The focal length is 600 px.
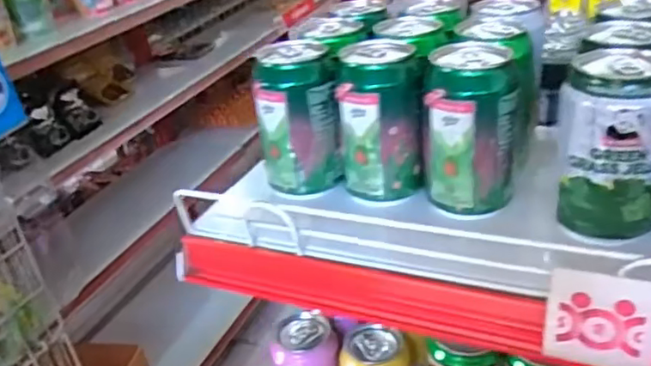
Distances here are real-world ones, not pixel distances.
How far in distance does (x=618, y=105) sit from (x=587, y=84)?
0.85 inches

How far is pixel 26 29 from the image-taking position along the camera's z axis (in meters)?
1.253

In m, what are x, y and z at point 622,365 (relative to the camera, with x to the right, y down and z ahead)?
(0.168, 0.103, 0.339)

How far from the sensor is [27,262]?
1053 millimetres

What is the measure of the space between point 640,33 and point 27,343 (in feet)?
3.489

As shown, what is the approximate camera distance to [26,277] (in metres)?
1.054

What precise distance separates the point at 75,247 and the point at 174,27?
3.555ft

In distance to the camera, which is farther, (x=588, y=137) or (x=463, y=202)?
(x=463, y=202)

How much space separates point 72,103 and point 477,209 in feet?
3.891

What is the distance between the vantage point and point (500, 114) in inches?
15.58

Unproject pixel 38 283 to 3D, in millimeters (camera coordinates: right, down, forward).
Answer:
(-512, 178, 1068)

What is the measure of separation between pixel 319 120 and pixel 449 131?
104 mm

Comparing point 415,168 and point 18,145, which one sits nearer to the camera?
point 415,168

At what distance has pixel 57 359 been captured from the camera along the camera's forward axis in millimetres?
1127

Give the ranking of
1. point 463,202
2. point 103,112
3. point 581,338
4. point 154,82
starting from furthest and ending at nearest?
point 154,82, point 103,112, point 463,202, point 581,338

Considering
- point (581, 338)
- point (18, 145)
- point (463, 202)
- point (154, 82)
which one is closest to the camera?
point (581, 338)

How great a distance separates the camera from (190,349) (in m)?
1.694

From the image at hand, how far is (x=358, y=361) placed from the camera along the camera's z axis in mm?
543

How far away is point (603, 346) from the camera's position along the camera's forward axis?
340 millimetres

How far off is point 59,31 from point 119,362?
2.515 ft

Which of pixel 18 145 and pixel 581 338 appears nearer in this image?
pixel 581 338

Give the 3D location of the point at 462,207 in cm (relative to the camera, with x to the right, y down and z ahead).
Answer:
(9.6, 1.7, 42.2)

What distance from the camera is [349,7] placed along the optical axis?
555 millimetres
